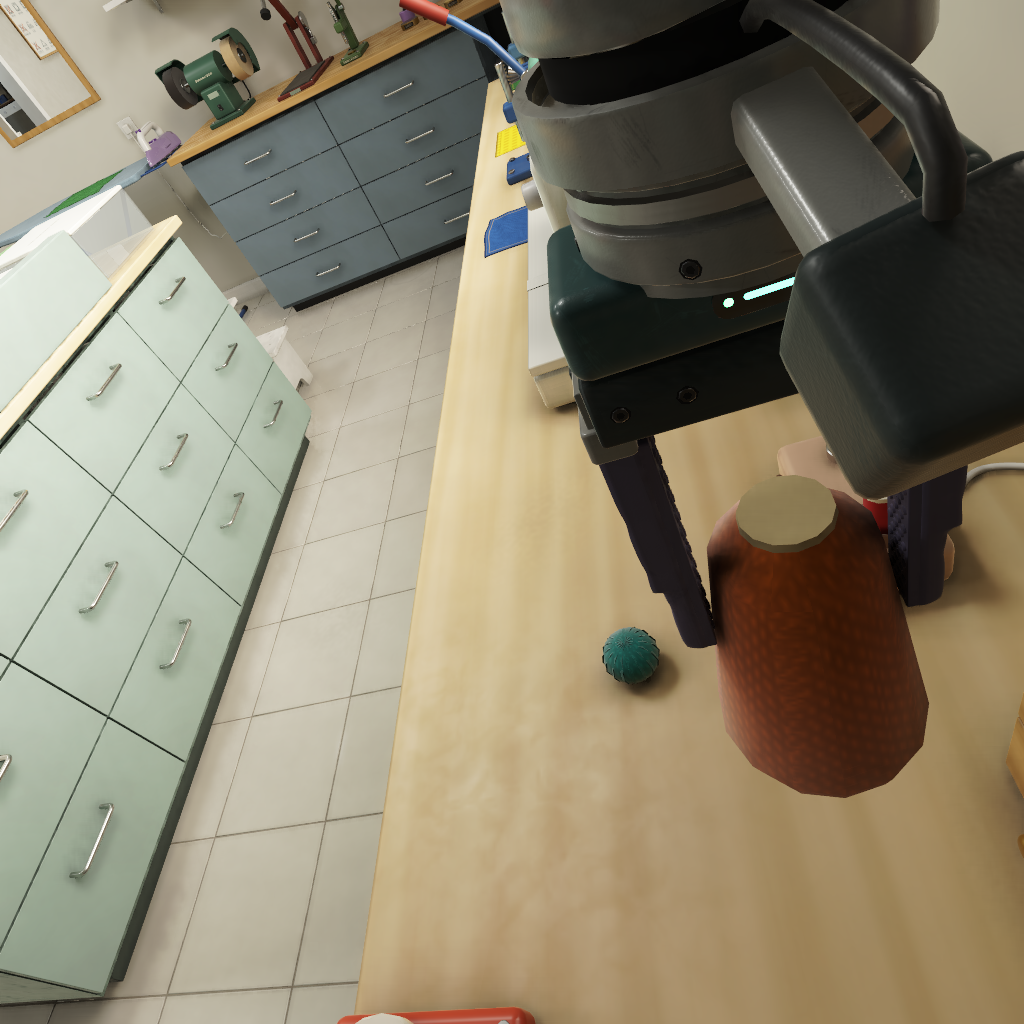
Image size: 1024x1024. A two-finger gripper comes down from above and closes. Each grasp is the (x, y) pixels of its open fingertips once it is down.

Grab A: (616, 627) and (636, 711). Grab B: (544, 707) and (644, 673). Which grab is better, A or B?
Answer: A

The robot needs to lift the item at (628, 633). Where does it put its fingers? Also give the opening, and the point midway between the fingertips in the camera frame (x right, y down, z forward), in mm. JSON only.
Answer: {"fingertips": [[598, 682], [672, 646]], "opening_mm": 67, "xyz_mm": [101, 125, 556]}

